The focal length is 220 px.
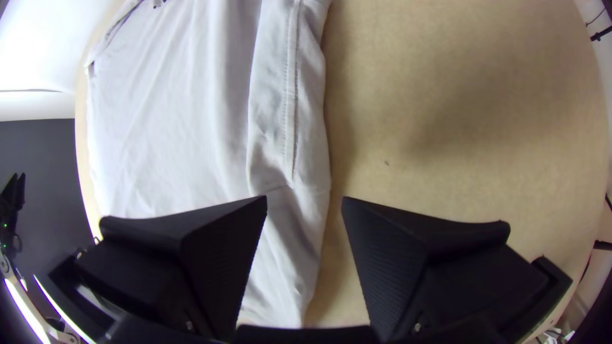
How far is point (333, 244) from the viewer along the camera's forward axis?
0.494 ft

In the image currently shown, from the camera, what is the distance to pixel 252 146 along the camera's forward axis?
14.4cm

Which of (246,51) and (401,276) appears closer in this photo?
(401,276)

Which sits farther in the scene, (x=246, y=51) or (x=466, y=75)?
(x=246, y=51)

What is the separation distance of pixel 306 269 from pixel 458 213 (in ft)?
0.386

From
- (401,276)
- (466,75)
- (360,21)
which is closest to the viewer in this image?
(401,276)

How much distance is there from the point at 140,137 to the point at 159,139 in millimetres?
52

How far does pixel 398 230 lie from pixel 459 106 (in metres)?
0.108

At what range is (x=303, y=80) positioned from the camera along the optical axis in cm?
13.2

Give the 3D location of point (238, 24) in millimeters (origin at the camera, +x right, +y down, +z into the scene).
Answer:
(-58, -105, 162)

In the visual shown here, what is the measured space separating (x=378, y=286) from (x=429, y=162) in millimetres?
90

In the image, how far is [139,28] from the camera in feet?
0.779

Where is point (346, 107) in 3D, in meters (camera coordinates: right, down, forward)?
(0.027, -0.025, 0.142)

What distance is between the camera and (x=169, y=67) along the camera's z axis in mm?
202

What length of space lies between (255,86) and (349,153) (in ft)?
0.253

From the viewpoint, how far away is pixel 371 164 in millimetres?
139

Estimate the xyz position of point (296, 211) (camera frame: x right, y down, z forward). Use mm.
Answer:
(-5, 44, 141)

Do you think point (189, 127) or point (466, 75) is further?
point (189, 127)

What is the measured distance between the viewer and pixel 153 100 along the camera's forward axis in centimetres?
21.5

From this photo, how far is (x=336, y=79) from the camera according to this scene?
0.468 feet

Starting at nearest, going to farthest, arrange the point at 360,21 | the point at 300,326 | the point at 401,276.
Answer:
the point at 401,276 < the point at 360,21 < the point at 300,326

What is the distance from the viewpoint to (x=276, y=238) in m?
0.140

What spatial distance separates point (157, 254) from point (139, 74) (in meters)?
0.301
